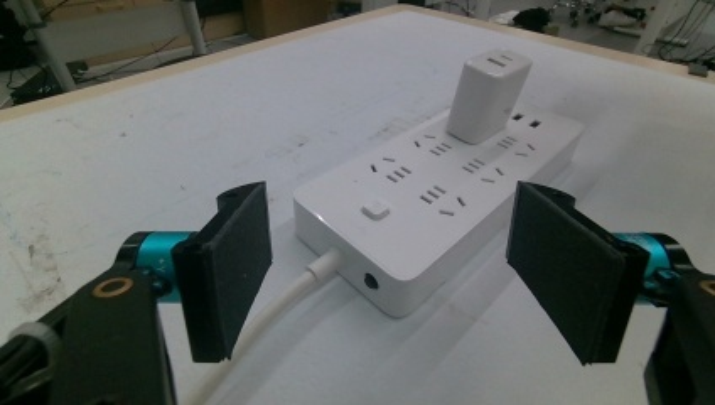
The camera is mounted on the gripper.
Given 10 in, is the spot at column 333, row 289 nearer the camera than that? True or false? True.
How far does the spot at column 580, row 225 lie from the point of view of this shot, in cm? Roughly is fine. 8
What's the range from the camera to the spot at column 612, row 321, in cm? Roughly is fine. 7
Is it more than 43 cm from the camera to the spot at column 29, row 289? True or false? False.
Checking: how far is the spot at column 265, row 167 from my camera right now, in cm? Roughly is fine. 27
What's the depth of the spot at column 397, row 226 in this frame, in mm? 186
